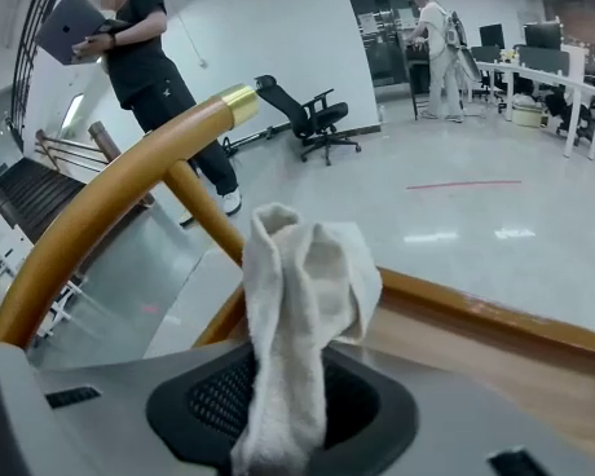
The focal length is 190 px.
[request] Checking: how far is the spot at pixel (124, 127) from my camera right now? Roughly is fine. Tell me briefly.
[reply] Estimated at 237 centimetres.
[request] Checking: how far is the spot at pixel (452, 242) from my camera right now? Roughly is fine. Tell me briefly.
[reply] Estimated at 86 centimetres.
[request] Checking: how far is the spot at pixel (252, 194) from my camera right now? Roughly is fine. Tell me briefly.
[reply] Estimated at 136 centimetres.
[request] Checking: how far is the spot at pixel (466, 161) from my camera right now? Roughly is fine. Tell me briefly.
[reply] Estimated at 129 centimetres.
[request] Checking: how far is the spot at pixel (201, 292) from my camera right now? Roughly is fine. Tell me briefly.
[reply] Estimated at 78 centimetres.
